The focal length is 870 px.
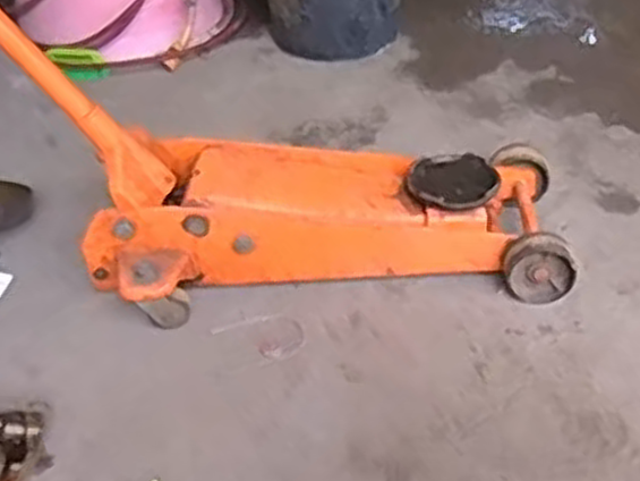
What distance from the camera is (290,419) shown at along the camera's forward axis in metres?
1.052

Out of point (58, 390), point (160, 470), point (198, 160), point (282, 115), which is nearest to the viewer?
point (160, 470)

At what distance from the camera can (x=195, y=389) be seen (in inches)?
43.10

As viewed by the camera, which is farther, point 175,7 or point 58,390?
point 175,7

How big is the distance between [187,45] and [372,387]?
1.001 metres

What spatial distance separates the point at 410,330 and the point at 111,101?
0.884 metres

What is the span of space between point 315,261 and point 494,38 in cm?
84.5

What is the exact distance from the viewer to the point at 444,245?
1188mm

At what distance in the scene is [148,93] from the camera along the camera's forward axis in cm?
175.8

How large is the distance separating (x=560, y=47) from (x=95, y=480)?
128.6 cm

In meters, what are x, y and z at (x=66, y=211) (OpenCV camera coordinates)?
(-0.400, -0.046, 1.404)

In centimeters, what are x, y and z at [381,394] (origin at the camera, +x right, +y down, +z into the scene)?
(7.6, 18.9, 106.8)

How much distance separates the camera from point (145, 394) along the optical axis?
1.096 metres

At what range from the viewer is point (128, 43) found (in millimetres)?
1777

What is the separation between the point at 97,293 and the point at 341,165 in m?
0.390

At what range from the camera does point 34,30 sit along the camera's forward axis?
1845 millimetres

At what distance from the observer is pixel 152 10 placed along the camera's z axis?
1786 mm

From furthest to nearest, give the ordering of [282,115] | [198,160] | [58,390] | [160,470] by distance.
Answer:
1. [282,115]
2. [198,160]
3. [58,390]
4. [160,470]

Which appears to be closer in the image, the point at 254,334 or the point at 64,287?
the point at 254,334

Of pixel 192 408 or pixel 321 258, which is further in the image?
pixel 321 258

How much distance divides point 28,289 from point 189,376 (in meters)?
0.340

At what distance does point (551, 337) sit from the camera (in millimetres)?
1126

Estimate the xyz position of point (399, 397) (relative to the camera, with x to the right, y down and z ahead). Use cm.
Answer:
(9.8, 19.2, 105.8)
